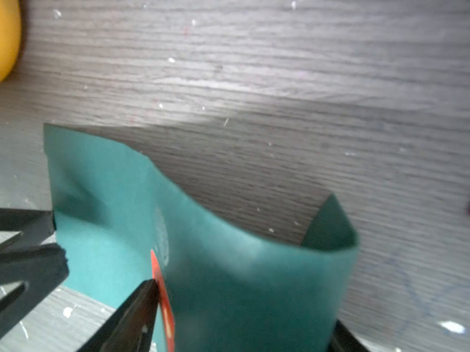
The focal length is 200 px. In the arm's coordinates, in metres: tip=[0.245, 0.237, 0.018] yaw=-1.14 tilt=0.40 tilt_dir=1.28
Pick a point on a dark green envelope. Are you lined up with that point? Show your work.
Dark green envelope: at (110, 197)
Where the gripper would land: (233, 279)
Offset right in the image ≈ -0.071 m
Offset up in the image ≈ 0.036 m
Image right, in the arm's axes = (cos(yaw), sin(yaw)) = (cos(-1.14), sin(-1.14)) = (0.418, -0.909)
Image up, in the arm's axes = (-sin(yaw), cos(yaw)) = (0.909, 0.418)
Move = offset right * image right + offset up * image up = -0.071 * (0.418, -0.909) + 0.036 * (0.909, 0.418) = (0.003, 0.080) m
New position = tip + move = (0.245, 0.237) + (0.003, 0.080) = (0.248, 0.317) m
Distance to move = sqrt(0.003^2 + 0.080^2) = 0.080 m
Lined up (within 0.02 m)? 0.080 >= 0.02, so no
